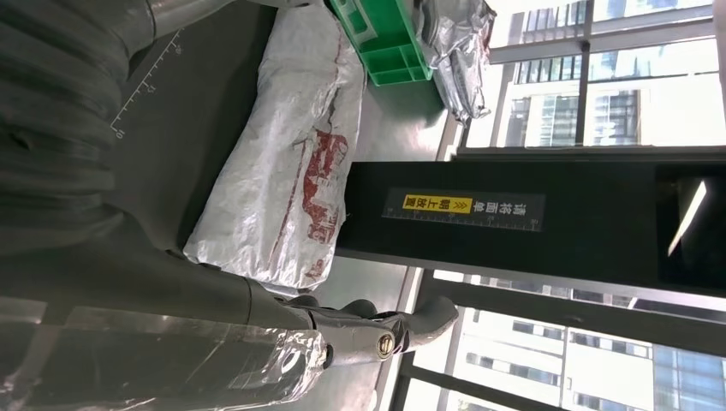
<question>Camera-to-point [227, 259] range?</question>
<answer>37.3 cm</answer>
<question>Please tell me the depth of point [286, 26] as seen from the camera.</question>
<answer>42.9 cm</answer>
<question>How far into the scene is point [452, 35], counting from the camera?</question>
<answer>68.4 cm</answer>
